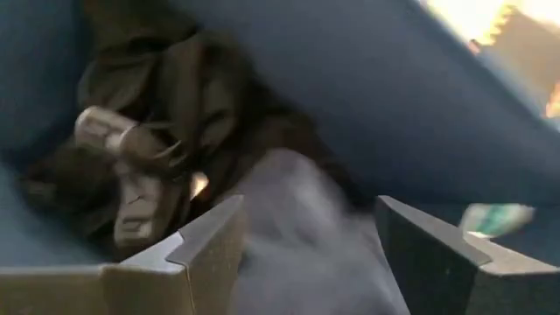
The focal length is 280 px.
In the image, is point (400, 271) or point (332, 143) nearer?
point (400, 271)

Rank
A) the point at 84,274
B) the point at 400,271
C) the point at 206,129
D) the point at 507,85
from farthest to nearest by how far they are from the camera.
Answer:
the point at 206,129 → the point at 507,85 → the point at 400,271 → the point at 84,274

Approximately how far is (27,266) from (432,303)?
256 millimetres

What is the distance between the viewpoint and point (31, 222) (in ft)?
0.75

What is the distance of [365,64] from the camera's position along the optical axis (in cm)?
18.9

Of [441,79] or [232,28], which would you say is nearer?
[441,79]

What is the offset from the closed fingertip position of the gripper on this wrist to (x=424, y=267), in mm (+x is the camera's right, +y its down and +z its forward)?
(27, 10, -34)

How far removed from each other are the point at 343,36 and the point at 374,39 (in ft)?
0.07

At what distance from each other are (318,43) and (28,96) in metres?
0.25

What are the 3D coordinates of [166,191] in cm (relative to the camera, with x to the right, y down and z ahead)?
(-9.4, 2.6, 22.8)

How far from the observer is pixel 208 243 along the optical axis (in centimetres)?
6.9

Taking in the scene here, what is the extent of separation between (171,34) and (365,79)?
162 millimetres

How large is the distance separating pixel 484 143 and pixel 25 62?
0.34m

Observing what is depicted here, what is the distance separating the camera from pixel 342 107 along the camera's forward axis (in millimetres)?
229

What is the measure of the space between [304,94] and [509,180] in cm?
16.1

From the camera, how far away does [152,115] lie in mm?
219

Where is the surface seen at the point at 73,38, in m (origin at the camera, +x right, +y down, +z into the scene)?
(-0.175, -0.100, 0.233)

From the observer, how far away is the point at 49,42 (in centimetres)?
22.2

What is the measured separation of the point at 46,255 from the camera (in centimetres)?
21.5

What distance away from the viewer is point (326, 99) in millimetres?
232

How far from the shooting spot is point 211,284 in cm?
7.2

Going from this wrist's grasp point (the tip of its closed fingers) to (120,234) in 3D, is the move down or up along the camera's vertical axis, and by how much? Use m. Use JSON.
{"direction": "down", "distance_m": 0.042}

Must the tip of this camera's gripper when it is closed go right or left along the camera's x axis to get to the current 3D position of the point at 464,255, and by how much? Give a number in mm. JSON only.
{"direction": "right", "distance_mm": 29}

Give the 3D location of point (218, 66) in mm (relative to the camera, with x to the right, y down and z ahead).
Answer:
(-52, -73, 224)

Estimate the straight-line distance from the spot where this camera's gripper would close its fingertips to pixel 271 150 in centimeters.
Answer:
13.0

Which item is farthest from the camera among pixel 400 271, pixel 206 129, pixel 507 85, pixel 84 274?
pixel 206 129
